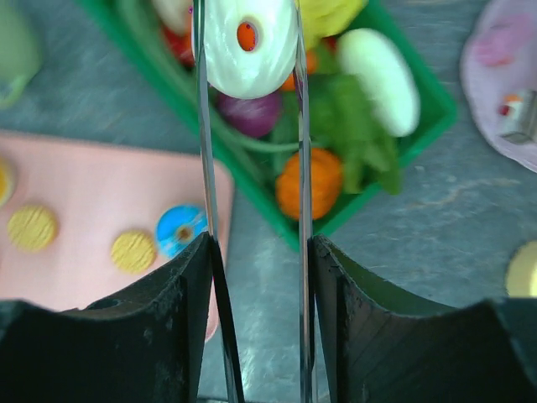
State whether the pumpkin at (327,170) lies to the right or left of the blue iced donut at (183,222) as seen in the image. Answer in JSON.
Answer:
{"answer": "right"}
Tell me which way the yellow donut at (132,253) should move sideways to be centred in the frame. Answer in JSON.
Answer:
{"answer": "right"}
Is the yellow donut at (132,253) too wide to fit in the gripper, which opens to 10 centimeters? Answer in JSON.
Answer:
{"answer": false}
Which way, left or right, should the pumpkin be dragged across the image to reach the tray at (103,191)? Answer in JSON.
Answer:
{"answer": "left"}
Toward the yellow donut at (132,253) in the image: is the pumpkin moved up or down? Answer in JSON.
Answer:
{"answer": "down"}
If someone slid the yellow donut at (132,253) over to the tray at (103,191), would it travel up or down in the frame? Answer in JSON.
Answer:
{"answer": "up"}
